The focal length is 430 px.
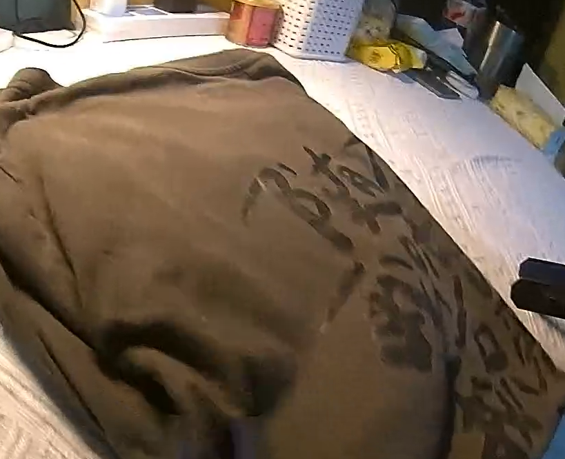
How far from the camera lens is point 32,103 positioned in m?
0.22

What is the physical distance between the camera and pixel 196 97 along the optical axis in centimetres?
28.1

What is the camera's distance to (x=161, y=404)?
11.8cm

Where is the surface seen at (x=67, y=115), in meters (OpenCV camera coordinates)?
(-0.122, -0.074, 0.223)

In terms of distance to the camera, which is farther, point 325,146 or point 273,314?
point 325,146

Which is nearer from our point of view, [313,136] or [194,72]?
[313,136]

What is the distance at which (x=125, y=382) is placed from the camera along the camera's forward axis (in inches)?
4.76

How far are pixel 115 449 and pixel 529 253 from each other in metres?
0.35

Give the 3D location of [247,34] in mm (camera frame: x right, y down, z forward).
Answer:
(-33, -240, 479)

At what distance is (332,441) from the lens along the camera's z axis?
0.12 m

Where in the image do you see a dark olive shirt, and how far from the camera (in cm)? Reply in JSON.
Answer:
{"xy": [192, 253], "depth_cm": 15.7}

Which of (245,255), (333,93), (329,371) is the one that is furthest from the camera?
(333,93)

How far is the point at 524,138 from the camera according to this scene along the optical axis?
1.975ft

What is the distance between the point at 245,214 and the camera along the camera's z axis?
0.19 meters

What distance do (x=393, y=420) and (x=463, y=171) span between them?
0.33m

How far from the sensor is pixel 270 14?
18.66 inches

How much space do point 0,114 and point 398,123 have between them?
36.3 centimetres

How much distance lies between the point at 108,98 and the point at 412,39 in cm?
51.6
